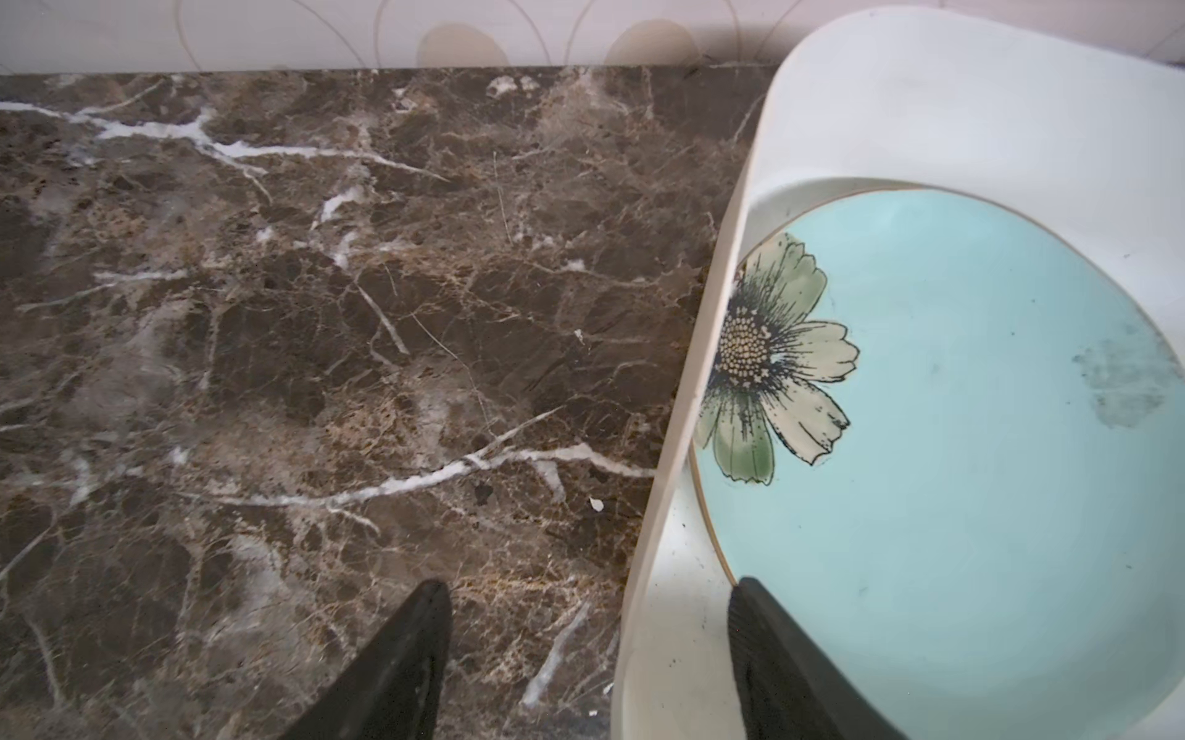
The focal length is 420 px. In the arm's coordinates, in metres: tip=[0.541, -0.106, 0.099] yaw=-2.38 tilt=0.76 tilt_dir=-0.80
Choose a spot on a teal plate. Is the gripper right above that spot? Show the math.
Teal plate: pixel (940, 456)
Where the gripper would land: (586, 561)
Gap right in the picture ≈ 0.146 m
Gap up in the picture ≈ 0.038 m
Picture right, in the arm's axes = (cos(yaw), sin(yaw)) = (cos(-2.38), sin(-2.38)) = (-0.724, -0.690)
Picture up, in the arm's axes = (-sin(yaw), cos(yaw)) = (0.690, -0.724)
Move = gap right * picture right + gap up * picture up = 0.146 * (-0.724, -0.690) + 0.038 * (0.690, -0.724) = (-0.079, -0.128) m
New position = tip + move = (0.541, -0.106) + (-0.079, -0.128) = (0.462, -0.234) m
Length of the move = sqrt((-0.079)^2 + (-0.128)^2) = 0.150 m
Lined up (within 0.02 m)? 0.150 >= 0.02, so no
